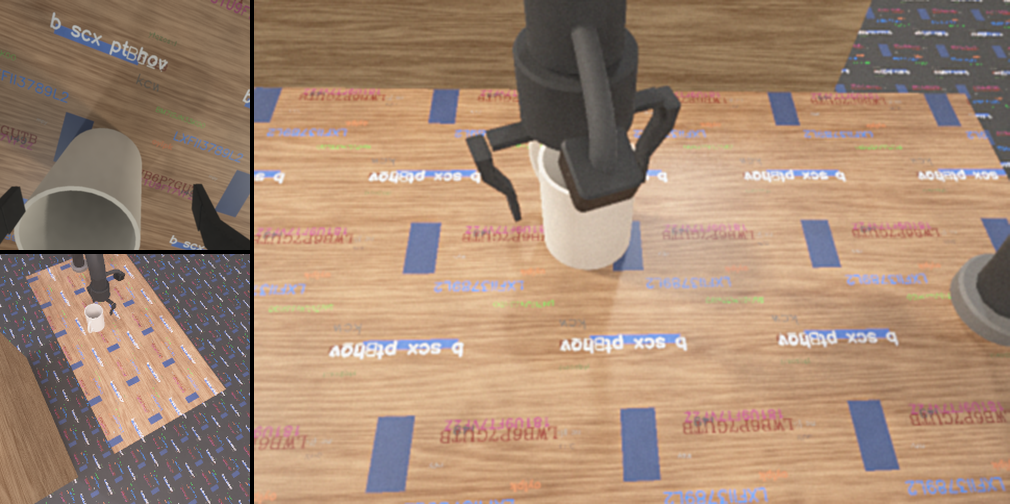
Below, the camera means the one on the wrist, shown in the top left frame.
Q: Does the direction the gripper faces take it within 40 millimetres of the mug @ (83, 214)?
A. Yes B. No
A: B. No
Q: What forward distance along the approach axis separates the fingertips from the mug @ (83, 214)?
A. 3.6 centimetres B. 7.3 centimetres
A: B. 7.3 centimetres
